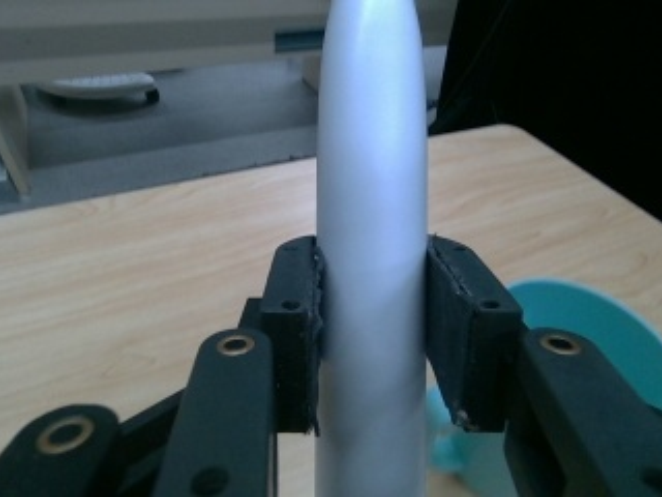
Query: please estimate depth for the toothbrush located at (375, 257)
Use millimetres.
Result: I'd say 91 millimeters.
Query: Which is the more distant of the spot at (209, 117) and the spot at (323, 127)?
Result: That's the spot at (209, 117).
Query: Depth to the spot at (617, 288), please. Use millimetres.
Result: 376 millimeters from the camera.
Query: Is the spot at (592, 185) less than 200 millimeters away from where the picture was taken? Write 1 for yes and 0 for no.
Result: 0
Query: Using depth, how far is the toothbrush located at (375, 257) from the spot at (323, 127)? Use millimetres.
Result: 30 millimeters or so.
